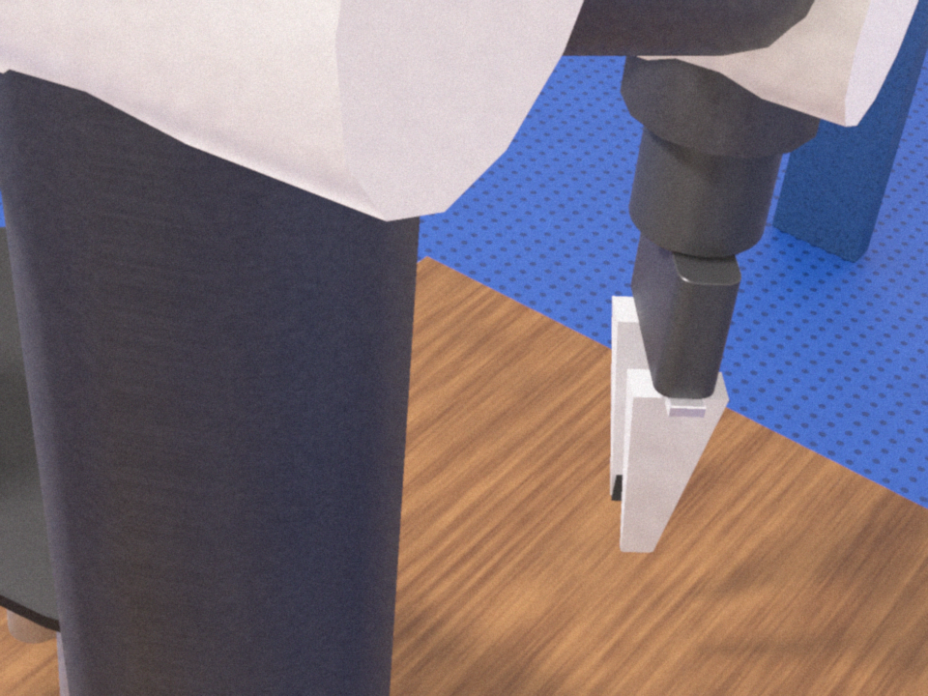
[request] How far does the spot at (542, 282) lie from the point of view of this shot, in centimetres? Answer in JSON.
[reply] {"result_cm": 256.2}
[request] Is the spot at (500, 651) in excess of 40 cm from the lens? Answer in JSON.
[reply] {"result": true}
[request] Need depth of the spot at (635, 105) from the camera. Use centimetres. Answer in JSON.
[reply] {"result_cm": 70.5}
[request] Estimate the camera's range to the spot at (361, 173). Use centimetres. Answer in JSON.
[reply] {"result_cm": 26.9}
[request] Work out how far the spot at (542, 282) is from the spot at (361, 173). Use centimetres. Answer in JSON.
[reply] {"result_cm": 229.8}
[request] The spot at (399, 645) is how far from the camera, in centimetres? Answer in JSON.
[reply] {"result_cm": 90.9}
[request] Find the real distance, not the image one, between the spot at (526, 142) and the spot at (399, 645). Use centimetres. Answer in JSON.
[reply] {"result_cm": 201.6}
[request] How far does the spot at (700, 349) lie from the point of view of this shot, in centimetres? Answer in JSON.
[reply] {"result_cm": 74.9}
